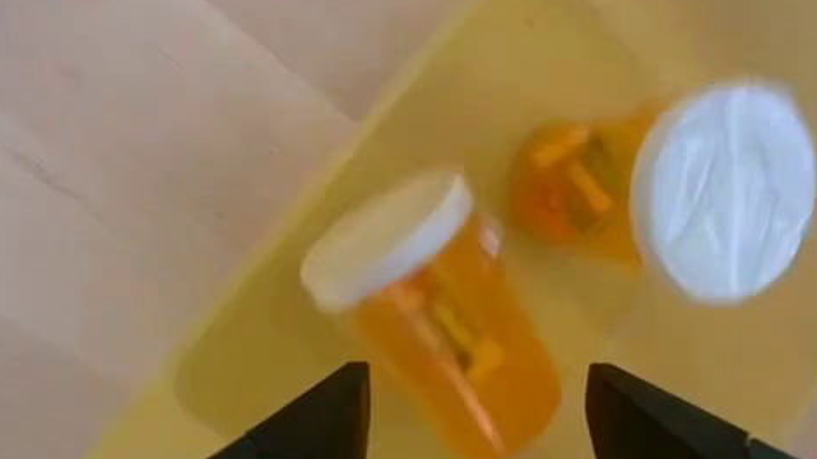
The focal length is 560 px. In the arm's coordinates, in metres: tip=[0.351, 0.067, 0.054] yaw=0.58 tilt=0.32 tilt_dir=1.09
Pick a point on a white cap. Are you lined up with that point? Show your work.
White cap: at (724, 169)
Spot straight below the gripper: (464, 352)
Offset right in the image ≈ 0.049 m
Offset up in the image ≈ 0.041 m
Image right, in the arm's axes = (cos(yaw), sin(yaw)) = (cos(0.58), sin(0.58)) = (0.836, 0.548)
Image up, in the arm's axes = (-sin(yaw), cos(yaw)) = (-0.548, 0.836)
Move = offset right · image right + offset up · image up = 0.049 · (0.836, 0.548) + 0.041 · (-0.548, 0.836) = (0.018, 0.061) m
Goal = tip + move = (0.351, 0.067) + (0.018, 0.061) = (0.369, 0.128) m
Length of the move = √(0.018² + 0.061²) = 0.064 m
Lined up (within 0.02 m)? 0.064 ≥ 0.02, so no
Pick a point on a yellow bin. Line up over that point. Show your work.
Yellow bin: at (565, 46)
Spot straight below the gripper: (464, 352)
Offset right in the image ≈ 0.046 m
Offset up in the image ≈ 0.076 m
Image right, in the arm's axes = (cos(yaw), sin(yaw)) = (cos(0.58), sin(0.58)) = (0.836, 0.548)
Image up, in the arm's axes = (-sin(yaw), cos(yaw)) = (-0.548, 0.836)
Move = offset right · image right + offset up · image up = 0.046 · (0.836, 0.548) + 0.076 · (-0.548, 0.836) = (-0.003, 0.089) m
Goal = tip + move = (0.351, 0.067) + (-0.003, 0.089) = (0.348, 0.156) m
Length of the move = √((-0.003)² + 0.089²) = 0.089 m
Lined up already (within 0.02 m)? 0.089 ≥ 0.02, so no
